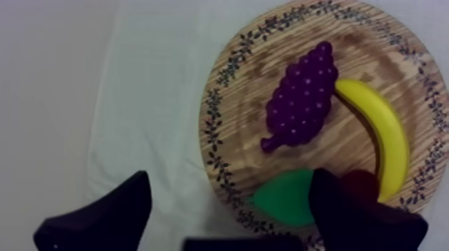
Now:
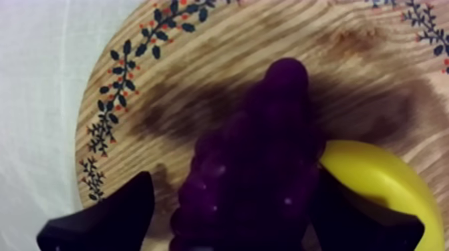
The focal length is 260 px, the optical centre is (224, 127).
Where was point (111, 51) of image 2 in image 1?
[241, 35]
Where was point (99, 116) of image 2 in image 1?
[228, 65]
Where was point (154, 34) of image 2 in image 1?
[264, 30]
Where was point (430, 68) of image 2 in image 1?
[388, 50]
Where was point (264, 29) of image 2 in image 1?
[313, 32]
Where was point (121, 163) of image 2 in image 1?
[235, 90]
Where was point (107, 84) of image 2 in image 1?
[236, 50]
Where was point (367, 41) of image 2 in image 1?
[357, 39]
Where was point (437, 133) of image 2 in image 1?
[396, 82]
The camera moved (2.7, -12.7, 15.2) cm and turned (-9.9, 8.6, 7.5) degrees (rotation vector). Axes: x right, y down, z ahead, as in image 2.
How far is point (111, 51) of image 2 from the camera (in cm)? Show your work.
In image 1: (241, 35)
Lens distortion: too large to triangulate
Estimated depth ≈ 14.9 cm
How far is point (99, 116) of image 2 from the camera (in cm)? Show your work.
In image 1: (228, 65)
Lens distortion: too large to triangulate
Estimated depth ≈ 16.2 cm
